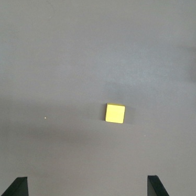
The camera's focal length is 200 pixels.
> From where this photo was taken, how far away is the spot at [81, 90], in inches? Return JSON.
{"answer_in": 24.4}
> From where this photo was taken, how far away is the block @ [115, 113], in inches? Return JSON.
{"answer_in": 22.5}
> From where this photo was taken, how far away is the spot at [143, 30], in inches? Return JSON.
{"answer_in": 23.8}
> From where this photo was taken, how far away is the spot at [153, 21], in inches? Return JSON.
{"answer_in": 23.7}
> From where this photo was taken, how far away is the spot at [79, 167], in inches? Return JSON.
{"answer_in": 25.0}
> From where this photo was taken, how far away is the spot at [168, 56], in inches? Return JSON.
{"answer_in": 23.9}
